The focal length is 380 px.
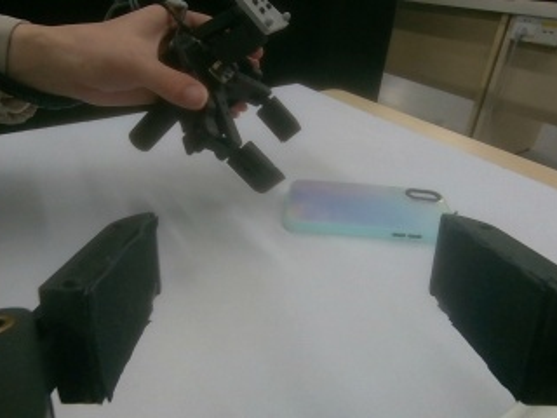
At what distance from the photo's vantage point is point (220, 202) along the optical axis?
365 millimetres

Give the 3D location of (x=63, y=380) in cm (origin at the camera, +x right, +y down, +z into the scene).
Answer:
(-3.9, 3.1, 6.6)

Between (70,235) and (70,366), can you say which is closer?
(70,366)

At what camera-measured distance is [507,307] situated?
0.078 meters

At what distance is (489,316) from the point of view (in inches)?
3.27

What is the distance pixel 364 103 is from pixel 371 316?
0.495 metres

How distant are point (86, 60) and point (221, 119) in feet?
0.347

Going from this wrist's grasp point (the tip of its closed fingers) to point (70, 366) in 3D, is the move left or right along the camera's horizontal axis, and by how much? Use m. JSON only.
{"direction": "left", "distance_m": 0.041}

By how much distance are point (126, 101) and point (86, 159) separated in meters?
0.155

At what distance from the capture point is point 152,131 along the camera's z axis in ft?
1.082

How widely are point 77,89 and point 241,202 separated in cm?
16.8

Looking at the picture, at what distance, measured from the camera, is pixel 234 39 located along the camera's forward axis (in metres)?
0.265

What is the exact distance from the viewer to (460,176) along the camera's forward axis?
0.423m

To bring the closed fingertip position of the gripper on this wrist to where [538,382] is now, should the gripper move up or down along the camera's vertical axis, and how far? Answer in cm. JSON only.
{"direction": "down", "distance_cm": 2.6}

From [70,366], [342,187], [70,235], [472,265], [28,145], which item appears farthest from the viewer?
[28,145]

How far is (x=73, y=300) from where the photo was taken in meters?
0.062

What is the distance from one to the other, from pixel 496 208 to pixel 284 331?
10.07 inches

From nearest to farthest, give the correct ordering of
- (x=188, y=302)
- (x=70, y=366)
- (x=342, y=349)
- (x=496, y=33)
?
(x=70, y=366) → (x=342, y=349) → (x=188, y=302) → (x=496, y=33)

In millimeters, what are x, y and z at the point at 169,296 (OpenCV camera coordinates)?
(-76, 61, 261)

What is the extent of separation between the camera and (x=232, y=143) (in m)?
0.267

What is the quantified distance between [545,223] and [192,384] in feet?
1.097

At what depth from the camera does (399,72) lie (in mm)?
1921

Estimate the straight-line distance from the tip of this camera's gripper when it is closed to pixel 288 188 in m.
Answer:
0.280

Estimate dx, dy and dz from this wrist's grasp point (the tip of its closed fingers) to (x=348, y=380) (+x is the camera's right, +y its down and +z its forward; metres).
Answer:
(0.035, 0.089, 0.099)

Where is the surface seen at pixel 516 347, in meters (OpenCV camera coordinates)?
(0.047, 0.027, 0.076)

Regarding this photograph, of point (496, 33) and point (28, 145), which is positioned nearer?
point (28, 145)
